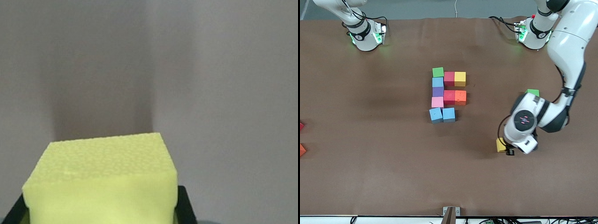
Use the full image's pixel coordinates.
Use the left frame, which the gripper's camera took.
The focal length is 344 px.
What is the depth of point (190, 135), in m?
0.223
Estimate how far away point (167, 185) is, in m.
0.133
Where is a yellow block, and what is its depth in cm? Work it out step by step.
Pixel: (101, 216)
Edge pixels: (29, 214), (174, 214)
Apparent size = 174 - 29 = 145 px
True size ≈ 5.8 cm
Distance from the camera = focal length × true size / apparent size = 344 × 5.8 / 145 = 13.8 cm
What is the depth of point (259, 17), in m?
0.219
